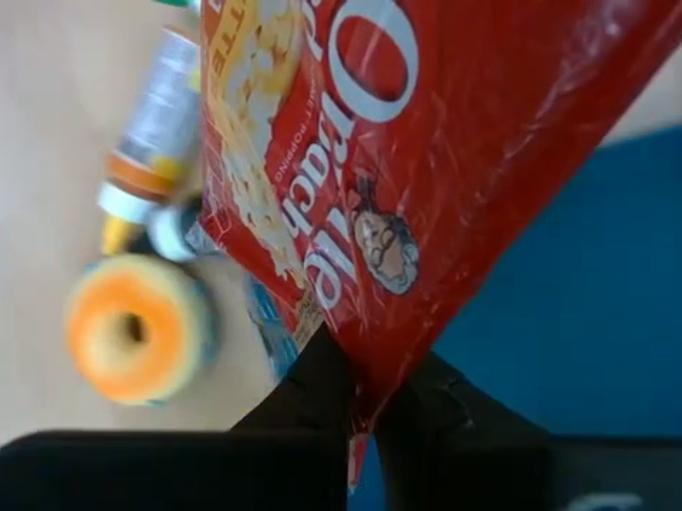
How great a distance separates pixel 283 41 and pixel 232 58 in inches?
0.90

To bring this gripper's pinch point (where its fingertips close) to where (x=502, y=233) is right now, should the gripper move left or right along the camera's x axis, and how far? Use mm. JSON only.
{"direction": "right", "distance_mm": 17}

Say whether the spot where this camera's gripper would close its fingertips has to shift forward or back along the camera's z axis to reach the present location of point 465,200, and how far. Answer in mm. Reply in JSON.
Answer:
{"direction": "back", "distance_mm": 50}

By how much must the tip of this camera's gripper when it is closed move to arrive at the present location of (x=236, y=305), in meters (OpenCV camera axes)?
(-0.062, 0.008, 0.143)

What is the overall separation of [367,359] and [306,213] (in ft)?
0.102

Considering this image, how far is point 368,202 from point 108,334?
0.219m

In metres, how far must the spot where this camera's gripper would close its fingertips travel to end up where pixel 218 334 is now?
0.166

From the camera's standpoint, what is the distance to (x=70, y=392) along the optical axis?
0.892ft

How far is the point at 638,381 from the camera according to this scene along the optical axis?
0.744ft

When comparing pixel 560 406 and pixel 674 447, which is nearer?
pixel 674 447

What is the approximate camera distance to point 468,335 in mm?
236

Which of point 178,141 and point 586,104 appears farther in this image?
point 178,141

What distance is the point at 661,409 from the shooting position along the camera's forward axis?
0.226 metres

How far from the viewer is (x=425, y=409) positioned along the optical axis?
0.065 metres

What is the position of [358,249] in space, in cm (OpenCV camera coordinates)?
(0.3, -0.1, 7.9)

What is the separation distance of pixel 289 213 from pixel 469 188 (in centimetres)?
4.9

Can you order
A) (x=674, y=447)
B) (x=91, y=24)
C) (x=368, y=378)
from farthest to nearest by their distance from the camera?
(x=91, y=24) > (x=368, y=378) > (x=674, y=447)

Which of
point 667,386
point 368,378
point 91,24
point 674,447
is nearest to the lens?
point 674,447

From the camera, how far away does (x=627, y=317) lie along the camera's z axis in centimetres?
22.6

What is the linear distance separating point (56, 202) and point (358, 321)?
0.829 ft

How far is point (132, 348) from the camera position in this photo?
0.244 meters

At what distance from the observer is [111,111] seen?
25.3 centimetres

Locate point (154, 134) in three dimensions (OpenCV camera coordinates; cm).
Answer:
(-9.4, -6.1, 22.5)

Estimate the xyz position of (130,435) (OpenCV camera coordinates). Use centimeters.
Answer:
(-1.7, 1.4, 3.5)

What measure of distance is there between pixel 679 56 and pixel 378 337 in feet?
0.748

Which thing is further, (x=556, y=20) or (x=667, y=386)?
(x=667, y=386)

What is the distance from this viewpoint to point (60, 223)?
0.263 m
